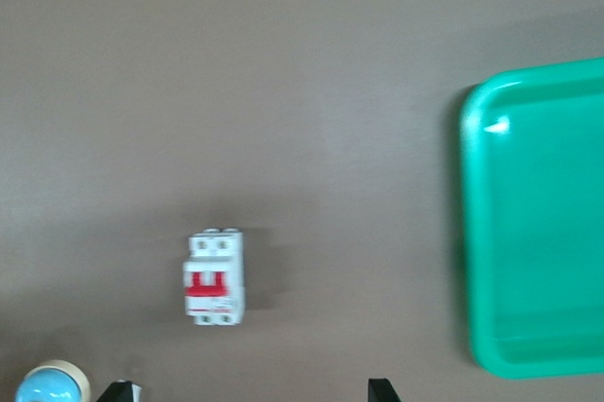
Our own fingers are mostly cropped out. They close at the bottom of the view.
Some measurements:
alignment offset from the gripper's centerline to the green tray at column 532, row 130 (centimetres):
right: 23.5; up: 13.6
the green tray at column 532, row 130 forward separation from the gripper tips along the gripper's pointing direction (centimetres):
19.4
